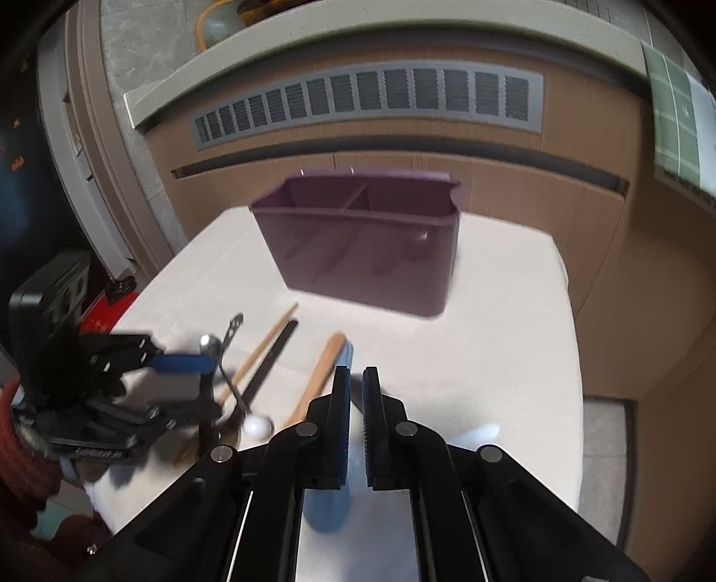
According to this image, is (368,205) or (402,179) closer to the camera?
(402,179)

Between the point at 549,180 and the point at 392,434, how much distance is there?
36.4cm

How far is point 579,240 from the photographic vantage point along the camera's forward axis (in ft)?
0.972

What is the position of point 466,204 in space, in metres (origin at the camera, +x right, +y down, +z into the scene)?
(0.155, -0.141, 0.351)

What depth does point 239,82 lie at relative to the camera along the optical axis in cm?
30.8

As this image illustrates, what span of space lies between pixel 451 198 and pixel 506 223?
0.202 metres

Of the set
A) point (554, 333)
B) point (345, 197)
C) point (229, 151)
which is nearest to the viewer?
point (554, 333)

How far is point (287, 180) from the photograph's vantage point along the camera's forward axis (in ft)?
0.914

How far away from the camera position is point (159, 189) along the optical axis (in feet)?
1.773

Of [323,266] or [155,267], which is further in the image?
[155,267]

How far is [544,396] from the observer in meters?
0.180

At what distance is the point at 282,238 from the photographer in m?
0.244

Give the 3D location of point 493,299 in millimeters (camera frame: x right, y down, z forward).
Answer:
(139, -5, 257)

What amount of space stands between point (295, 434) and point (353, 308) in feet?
0.669

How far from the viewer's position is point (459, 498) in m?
0.050

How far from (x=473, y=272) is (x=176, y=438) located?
0.353m

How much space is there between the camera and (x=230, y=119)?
0.365m

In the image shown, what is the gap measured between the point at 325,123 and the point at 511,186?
0.893ft

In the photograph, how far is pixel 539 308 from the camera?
0.239 metres

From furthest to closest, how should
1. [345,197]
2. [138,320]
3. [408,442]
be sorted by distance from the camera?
[138,320]
[345,197]
[408,442]

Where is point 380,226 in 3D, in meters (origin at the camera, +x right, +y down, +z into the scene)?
(0.017, -0.055, 0.190)

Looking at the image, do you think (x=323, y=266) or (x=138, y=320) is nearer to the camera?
(x=323, y=266)

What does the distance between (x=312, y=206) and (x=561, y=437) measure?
0.330m
